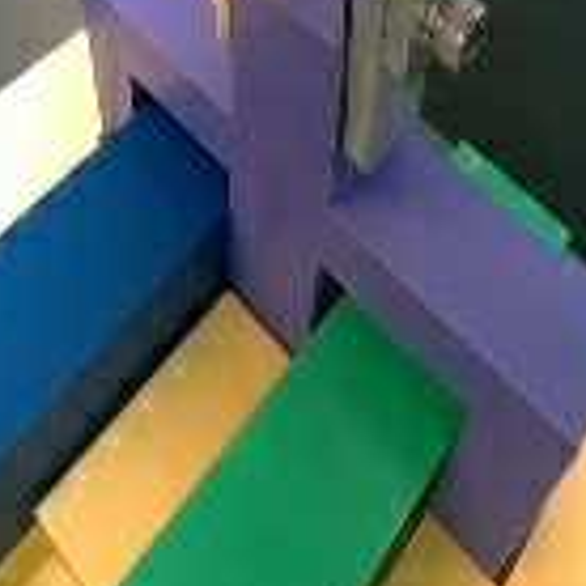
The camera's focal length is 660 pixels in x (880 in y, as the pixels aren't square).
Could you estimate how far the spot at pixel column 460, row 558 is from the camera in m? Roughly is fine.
The spot at pixel column 460, row 558 is at a depth of 0.18 meters.

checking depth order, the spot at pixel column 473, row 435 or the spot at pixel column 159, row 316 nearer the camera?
Of the two, the spot at pixel column 473, row 435 and the spot at pixel column 159, row 316, the one nearest the camera is the spot at pixel column 473, row 435.

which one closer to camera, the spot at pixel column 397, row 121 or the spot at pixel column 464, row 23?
Comparing the spot at pixel column 397, row 121 with the spot at pixel column 464, row 23, the nearer to the camera is the spot at pixel column 464, row 23.

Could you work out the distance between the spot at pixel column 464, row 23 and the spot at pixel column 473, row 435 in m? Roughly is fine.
Straight-line distance, the spot at pixel column 464, row 23 to the spot at pixel column 473, row 435: 0.07 meters.

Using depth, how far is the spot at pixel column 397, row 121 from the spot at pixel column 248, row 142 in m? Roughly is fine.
From the spot at pixel column 397, row 121 to the spot at pixel column 248, row 142 it is 0.04 meters.

